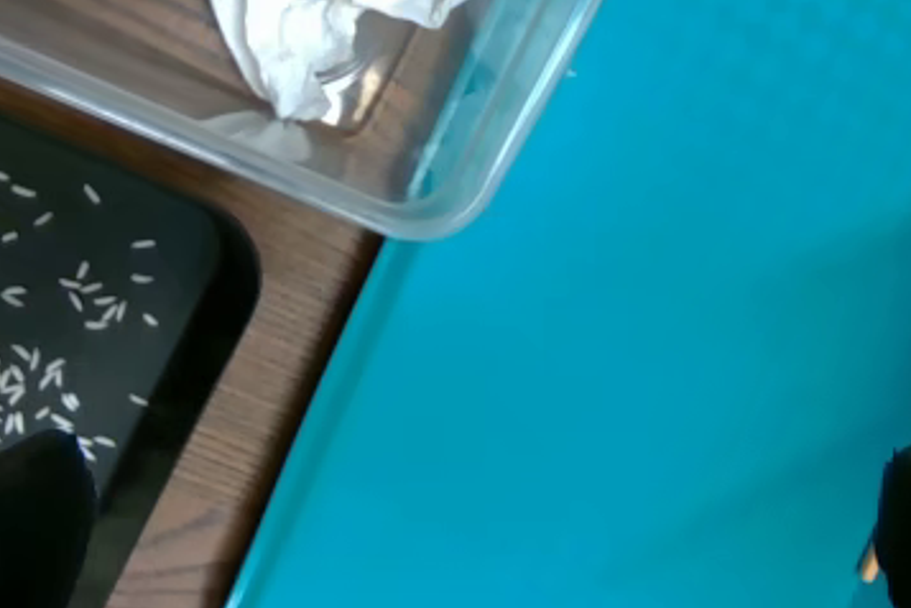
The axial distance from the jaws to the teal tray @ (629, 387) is 19.4cm.
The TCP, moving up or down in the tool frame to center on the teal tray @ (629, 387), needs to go 14.9cm down.
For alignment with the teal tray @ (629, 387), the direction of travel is right.
